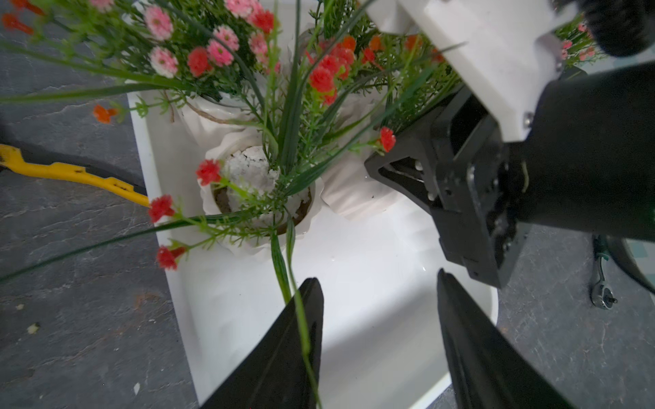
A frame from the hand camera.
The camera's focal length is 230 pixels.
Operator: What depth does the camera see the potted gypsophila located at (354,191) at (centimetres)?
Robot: 18.1 cm
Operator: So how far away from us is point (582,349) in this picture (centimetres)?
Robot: 37.4 cm
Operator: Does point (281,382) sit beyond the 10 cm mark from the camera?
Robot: No
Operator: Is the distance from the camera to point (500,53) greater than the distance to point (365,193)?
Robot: No
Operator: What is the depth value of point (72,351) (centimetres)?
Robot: 14.4 cm
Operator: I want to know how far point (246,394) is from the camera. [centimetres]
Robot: 5.2 cm
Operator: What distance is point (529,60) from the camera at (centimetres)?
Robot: 7.7 cm
